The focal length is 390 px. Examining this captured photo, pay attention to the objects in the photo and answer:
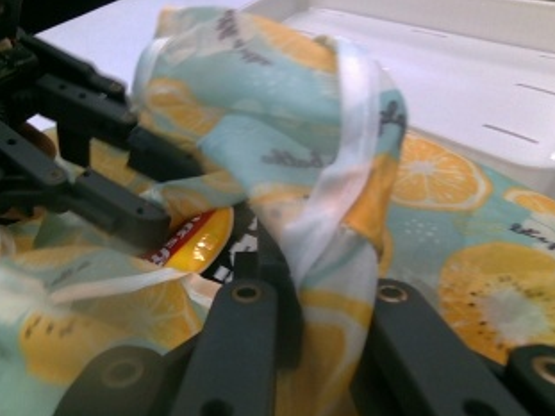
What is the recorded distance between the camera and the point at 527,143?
10.56 inches

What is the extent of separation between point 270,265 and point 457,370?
39 millimetres

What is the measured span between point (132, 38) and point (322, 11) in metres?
0.23

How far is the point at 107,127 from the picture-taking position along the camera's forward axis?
18.0 cm

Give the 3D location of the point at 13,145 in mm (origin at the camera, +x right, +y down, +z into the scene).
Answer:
(-108, -26, 153)

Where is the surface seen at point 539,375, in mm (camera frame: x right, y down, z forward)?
(38, 24, 58)

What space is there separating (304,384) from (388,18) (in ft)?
1.39

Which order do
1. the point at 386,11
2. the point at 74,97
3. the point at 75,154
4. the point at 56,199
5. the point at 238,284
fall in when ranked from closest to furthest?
the point at 238,284, the point at 56,199, the point at 74,97, the point at 75,154, the point at 386,11

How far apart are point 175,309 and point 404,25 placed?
0.39 metres

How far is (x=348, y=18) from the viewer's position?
426 millimetres

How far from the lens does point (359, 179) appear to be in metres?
0.08

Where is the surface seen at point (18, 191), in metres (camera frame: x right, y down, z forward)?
(-0.104, -0.006, 0.151)

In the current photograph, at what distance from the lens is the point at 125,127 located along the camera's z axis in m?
0.18

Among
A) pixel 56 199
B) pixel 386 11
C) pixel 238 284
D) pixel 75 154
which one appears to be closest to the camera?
pixel 238 284

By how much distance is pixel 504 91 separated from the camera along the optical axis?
12.22 inches

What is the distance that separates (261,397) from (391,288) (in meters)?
0.04

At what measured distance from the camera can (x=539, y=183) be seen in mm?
215

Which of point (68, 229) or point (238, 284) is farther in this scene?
point (68, 229)

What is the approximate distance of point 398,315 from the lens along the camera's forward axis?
70mm

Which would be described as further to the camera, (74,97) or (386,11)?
(386,11)

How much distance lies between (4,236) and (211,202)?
4.25 inches

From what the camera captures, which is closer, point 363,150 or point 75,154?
point 363,150

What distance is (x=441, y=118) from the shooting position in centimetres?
29.5
